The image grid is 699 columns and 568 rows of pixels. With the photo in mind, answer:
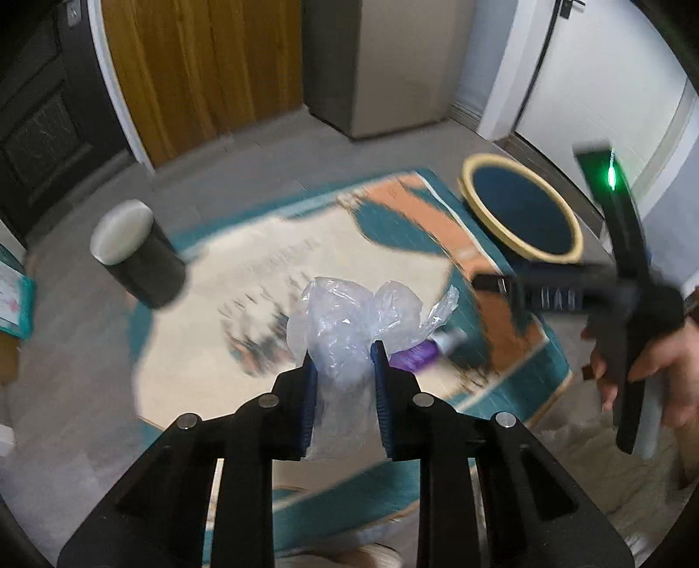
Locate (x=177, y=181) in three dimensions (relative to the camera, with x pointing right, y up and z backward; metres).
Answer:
(-0.587, 0.364, -0.750)

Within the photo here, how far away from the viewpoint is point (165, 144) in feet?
2.055

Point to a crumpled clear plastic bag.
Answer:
(350, 323)

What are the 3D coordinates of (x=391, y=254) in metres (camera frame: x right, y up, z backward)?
(0.058, 0.040, -0.339)

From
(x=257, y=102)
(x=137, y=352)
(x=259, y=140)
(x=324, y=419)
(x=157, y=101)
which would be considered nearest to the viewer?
(x=324, y=419)

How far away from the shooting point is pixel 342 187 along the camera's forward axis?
1.286ft

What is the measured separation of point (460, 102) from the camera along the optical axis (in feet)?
3.218

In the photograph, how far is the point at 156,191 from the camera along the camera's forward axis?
0.727 metres

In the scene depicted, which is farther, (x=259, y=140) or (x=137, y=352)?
(x=259, y=140)

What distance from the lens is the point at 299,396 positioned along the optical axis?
0.080 meters

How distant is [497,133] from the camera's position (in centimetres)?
99.8

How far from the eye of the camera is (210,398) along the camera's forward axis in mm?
240

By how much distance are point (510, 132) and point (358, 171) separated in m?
1.022

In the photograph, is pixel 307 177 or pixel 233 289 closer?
pixel 233 289

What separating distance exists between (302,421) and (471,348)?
0.260m

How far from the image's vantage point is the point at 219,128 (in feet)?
2.357

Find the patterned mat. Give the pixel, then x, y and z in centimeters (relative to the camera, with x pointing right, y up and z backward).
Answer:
(245, 271), at (-12.5, 1.8, -31.7)

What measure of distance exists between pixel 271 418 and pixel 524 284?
147 mm

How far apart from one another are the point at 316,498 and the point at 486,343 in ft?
0.815
